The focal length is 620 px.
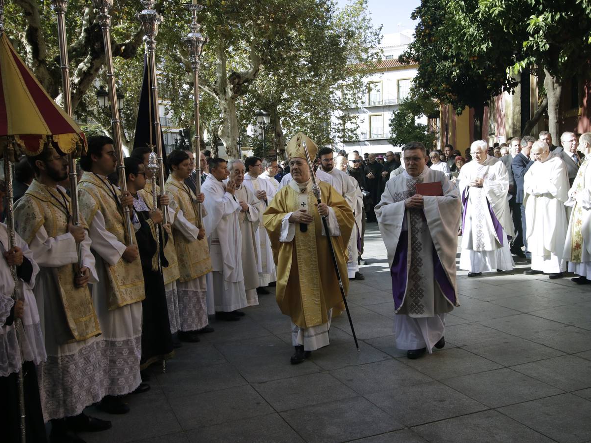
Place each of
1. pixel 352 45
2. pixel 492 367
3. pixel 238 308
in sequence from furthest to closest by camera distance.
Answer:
1. pixel 352 45
2. pixel 238 308
3. pixel 492 367

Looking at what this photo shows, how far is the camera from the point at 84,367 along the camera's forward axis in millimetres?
4198

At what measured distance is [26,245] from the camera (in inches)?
143

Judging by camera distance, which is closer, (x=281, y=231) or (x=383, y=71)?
(x=281, y=231)

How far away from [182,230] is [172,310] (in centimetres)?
81

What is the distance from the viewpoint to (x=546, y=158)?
30.6 ft

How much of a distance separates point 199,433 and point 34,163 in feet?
6.85

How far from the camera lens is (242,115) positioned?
96.4ft

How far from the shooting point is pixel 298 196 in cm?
594

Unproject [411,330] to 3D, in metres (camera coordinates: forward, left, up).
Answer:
(5.66, -1.06, -1.00)

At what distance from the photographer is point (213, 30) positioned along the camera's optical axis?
48.7 ft

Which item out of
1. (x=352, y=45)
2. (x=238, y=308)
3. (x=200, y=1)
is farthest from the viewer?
(x=352, y=45)

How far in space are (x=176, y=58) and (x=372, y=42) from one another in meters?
15.4

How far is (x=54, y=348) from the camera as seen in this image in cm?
401

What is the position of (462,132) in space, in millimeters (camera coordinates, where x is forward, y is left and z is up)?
(31289, -8454, 4534)

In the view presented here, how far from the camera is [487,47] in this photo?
13.1 meters

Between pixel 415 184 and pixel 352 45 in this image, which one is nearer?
pixel 415 184

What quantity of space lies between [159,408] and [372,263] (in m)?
7.13

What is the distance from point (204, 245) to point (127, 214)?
1.91 meters

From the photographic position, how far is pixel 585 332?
6.14 metres

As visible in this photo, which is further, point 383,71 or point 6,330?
point 383,71

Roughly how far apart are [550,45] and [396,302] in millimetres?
9381

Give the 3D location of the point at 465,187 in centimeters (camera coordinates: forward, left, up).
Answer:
(988, -273, 55)
